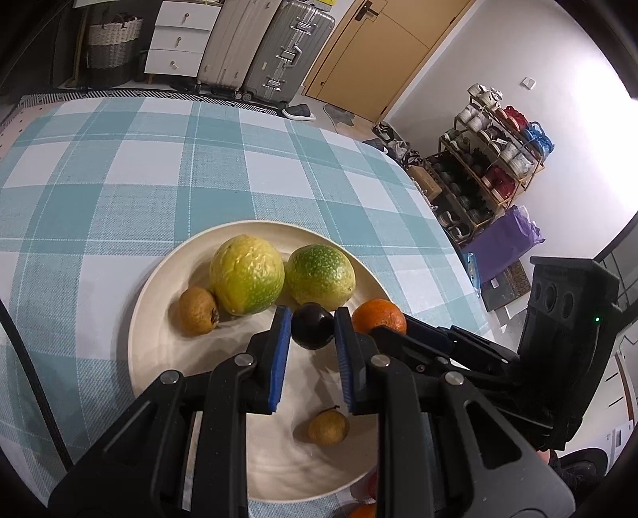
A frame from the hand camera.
Input: Estimate the camera's range to the cream plate at 160,279.
Output: Maybe 12.4 centimeters.
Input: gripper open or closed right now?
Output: Partly open, around an object
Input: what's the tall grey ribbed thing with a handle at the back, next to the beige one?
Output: It's a hard-shell suitcase.
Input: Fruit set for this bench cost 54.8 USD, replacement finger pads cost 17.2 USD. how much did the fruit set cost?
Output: The fruit set cost 54.8 USD.
Input: How far away from the viewer does the dark plum at 313,331 sit?
Output: Its depth is about 12.2 centimeters.
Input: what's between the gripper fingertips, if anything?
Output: A small dark round fruit
